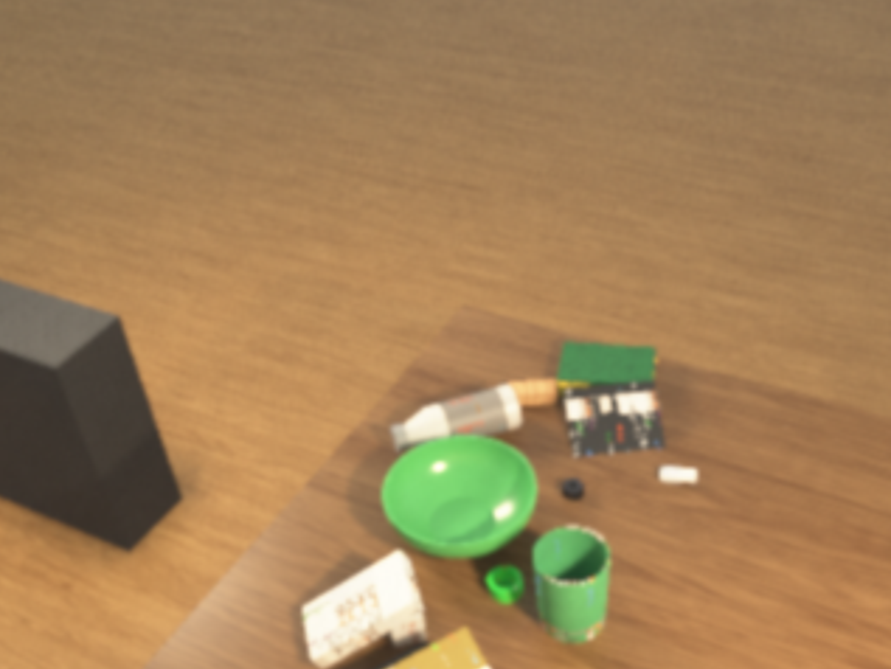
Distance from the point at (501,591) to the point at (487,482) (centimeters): 15.8 cm
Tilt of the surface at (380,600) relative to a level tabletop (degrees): 25°
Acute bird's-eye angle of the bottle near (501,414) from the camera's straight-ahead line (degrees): 75°
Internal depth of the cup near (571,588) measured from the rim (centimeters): 8.3 cm
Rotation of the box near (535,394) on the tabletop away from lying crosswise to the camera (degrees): 0°
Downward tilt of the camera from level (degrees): 37°
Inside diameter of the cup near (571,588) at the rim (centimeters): 6.7 cm
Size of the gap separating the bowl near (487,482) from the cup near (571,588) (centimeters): 5.6 cm
